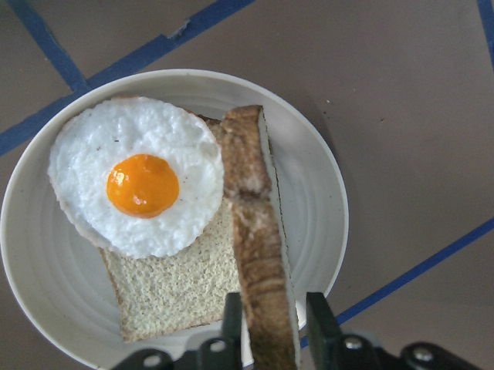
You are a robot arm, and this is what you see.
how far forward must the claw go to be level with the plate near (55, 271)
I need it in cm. approx. 5.2 cm
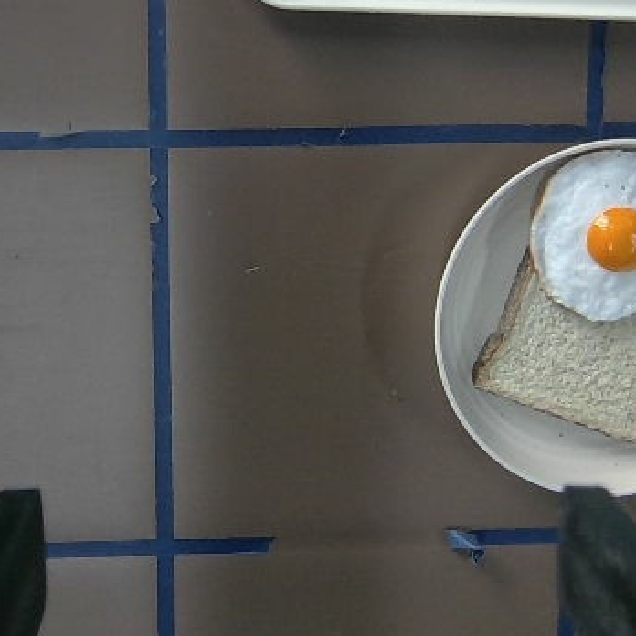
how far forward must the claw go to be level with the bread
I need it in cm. approx. 30.3 cm
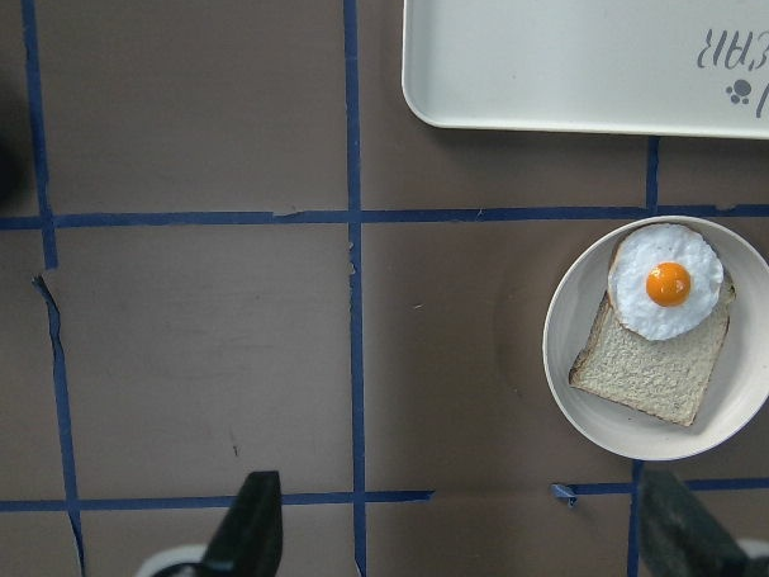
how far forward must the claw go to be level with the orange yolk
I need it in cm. approx. 29.2 cm
